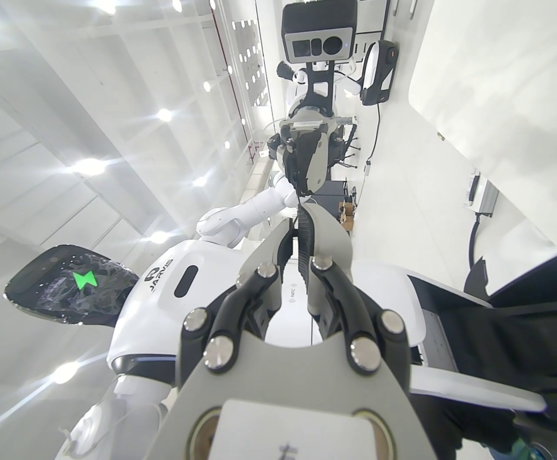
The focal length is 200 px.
In terms of distance from the camera, does the spot at [344, 188] exceed the spot at [207, 250]?
yes
Give me the depth of the spot at [165, 153]. [m] Number only.
4.7
Which is nearer in depth, the spot at [465, 82] or the spot at [375, 71]?
spot at [465, 82]
When you look at this photo, can you tell me which of the two, the spot at [374, 135] or the spot at [270, 98], is positioned farther away from the camera that took it?
spot at [270, 98]
Between the spot at [270, 98] and the spot at [465, 82], what's the distance (m)? Number only.
7.8
distance the spot at [344, 188] and the spot at [165, 153]
[m] Number only.
4.5
what's the real distance the spot at [207, 250] to the spot at [374, 135]
[m] Number only.
3.6
